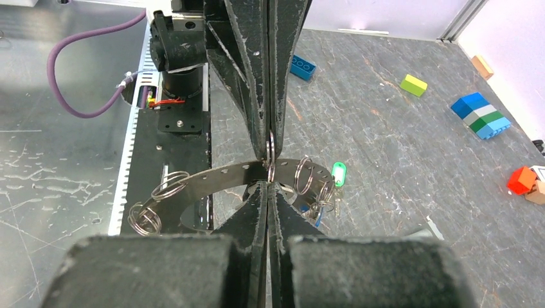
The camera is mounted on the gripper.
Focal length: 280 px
[INFO] the green tag left/right of gripper: right
[INFO] TCP to the green tag along tool axis: 7.9 inches
